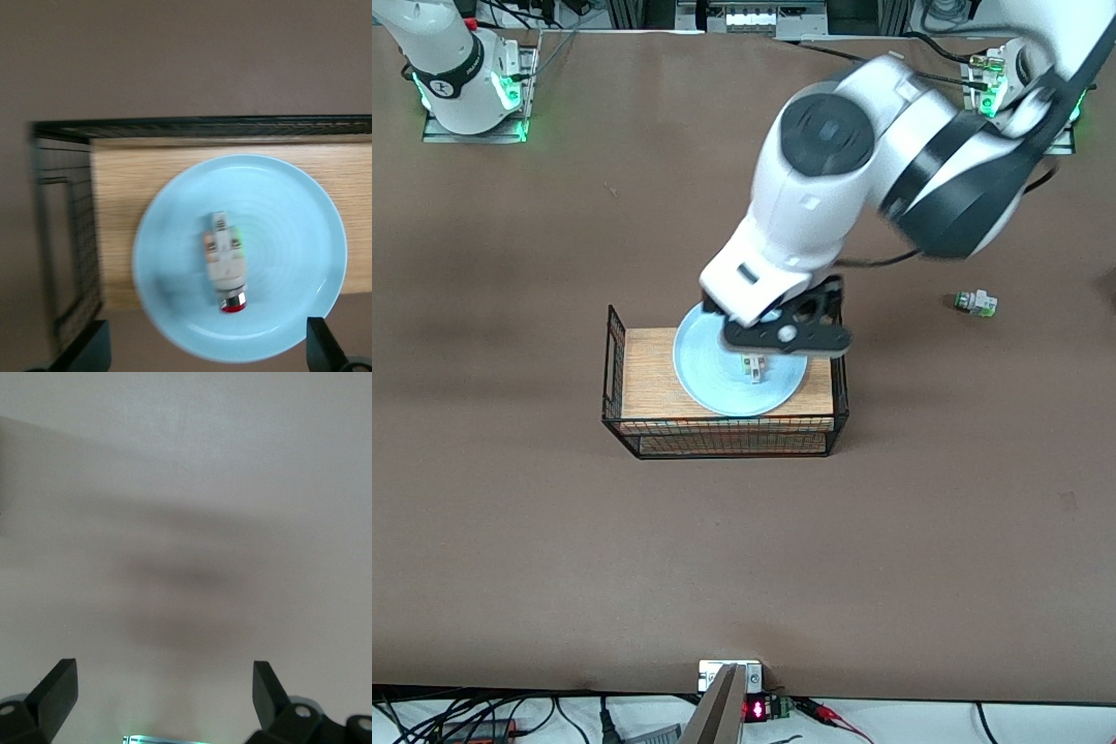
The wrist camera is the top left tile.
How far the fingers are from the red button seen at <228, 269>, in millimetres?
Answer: 105 millimetres
